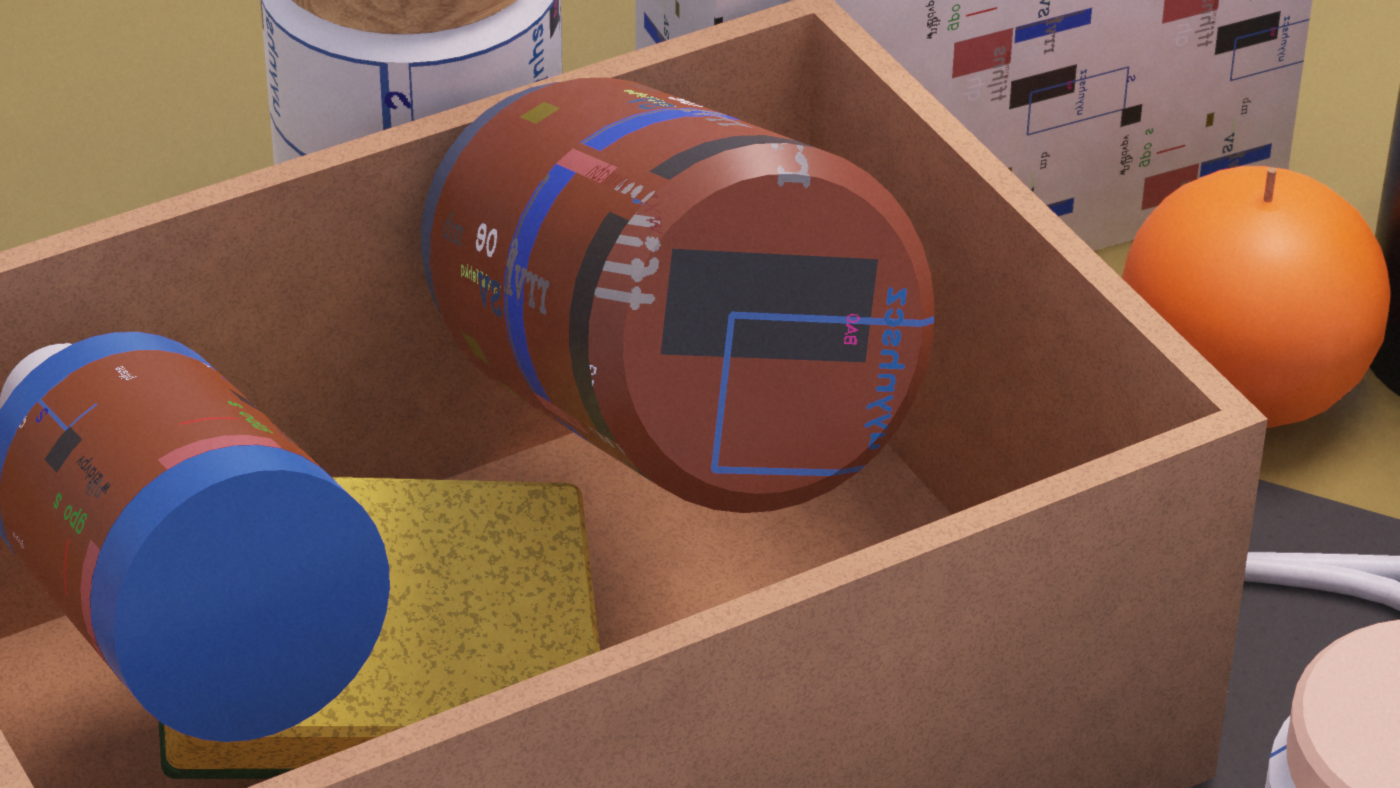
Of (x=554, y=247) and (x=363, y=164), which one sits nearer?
(x=554, y=247)

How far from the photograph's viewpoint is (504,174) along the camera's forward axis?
0.872m

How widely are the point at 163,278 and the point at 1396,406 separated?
355 millimetres

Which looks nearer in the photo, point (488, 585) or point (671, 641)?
point (671, 641)

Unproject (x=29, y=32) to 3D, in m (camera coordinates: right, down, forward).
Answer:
(-0.215, -0.116, 1.159)

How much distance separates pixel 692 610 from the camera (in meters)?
0.955

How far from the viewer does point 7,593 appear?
0.936 meters

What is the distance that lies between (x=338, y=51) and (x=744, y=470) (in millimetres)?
180

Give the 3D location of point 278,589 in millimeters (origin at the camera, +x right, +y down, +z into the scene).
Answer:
(-91, 42, 776)

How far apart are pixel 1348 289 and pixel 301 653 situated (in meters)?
0.335

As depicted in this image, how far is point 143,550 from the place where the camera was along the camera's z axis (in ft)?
2.485

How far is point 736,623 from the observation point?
0.784 meters

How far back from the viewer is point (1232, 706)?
0.933 metres

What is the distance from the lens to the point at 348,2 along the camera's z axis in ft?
3.001

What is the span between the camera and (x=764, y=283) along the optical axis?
0.810 m

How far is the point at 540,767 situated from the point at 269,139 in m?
0.388
